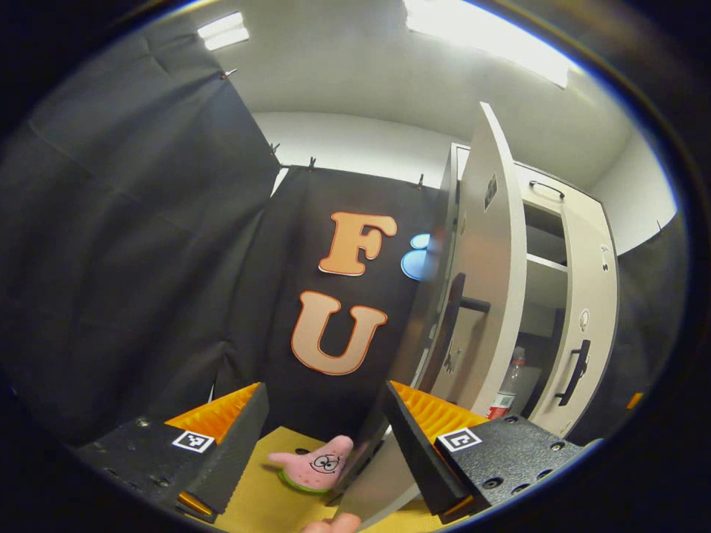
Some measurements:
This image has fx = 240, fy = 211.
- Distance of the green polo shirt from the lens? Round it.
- This image doesn't seem to have a green polo shirt in it.
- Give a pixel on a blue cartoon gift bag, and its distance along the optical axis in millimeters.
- This photo doesn't show any blue cartoon gift bag.
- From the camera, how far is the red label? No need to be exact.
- 335 mm
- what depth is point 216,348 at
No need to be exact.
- 721 mm
